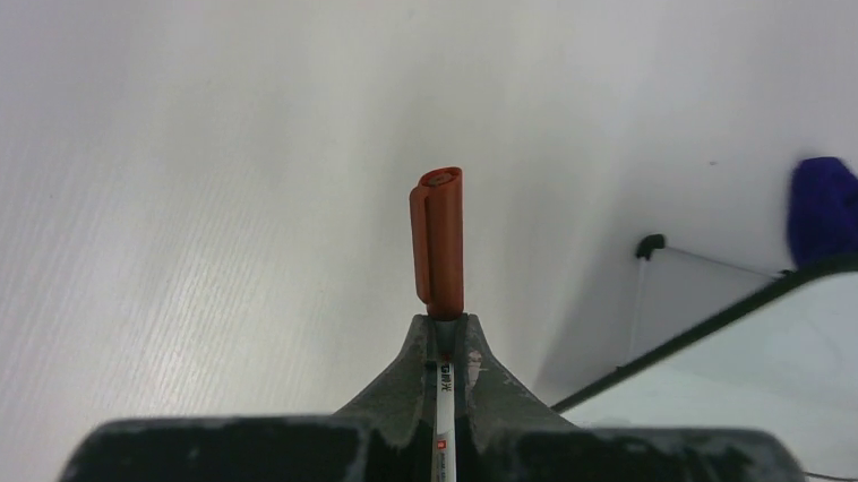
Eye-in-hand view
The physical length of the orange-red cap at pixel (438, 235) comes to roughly 4.0 cm.
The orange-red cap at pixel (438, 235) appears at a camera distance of 12.1 cm.
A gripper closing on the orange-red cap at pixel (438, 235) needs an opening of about 1.2 cm.
